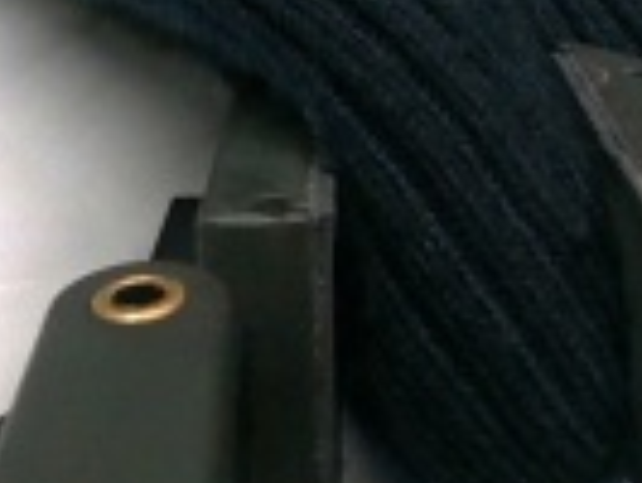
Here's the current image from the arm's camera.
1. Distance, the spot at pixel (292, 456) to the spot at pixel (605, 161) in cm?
3.7 centimetres
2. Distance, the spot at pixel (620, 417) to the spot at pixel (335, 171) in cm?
3.3 centimetres
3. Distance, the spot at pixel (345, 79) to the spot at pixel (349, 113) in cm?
0.3 centimetres
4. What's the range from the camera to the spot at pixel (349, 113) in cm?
9.4 centimetres
